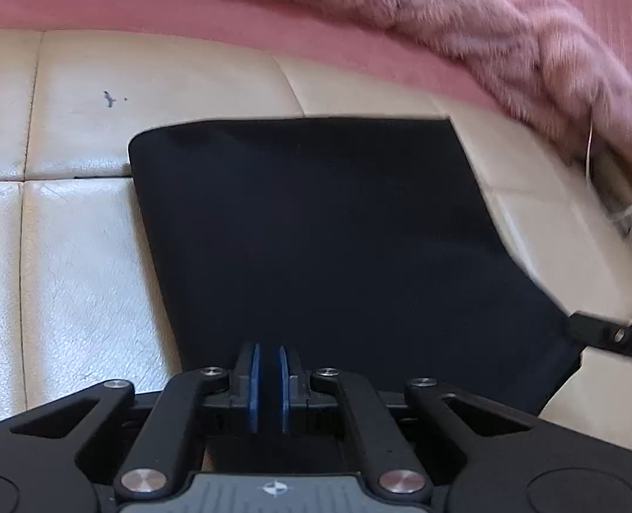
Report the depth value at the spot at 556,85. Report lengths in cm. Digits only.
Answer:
52.1
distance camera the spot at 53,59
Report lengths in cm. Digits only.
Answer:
25.2
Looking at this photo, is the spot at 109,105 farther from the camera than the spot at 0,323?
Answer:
Yes.
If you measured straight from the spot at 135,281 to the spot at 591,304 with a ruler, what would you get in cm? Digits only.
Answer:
43.5
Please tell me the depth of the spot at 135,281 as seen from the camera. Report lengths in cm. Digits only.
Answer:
20.3
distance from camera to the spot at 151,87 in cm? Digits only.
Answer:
27.7
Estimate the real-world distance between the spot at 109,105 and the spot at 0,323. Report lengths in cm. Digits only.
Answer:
16.0
